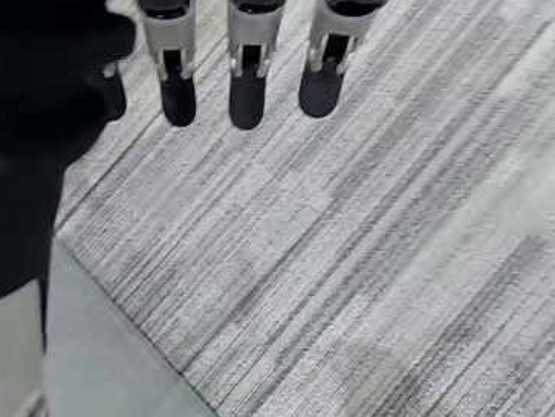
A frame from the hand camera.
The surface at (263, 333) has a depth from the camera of 595 millimetres.
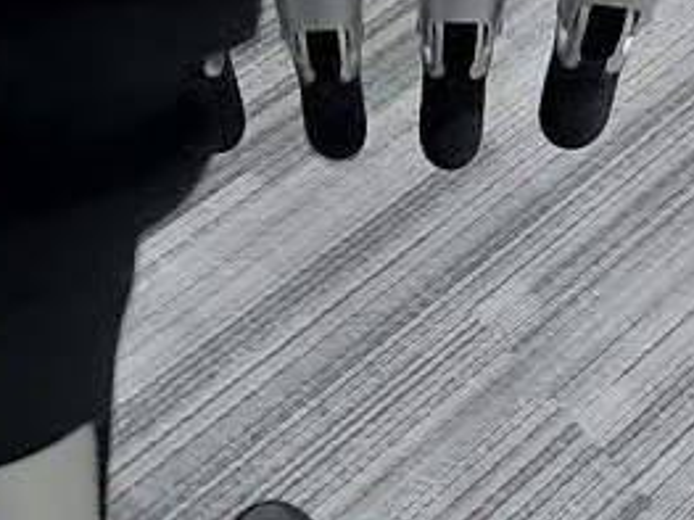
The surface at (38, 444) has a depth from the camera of 72 millimetres.
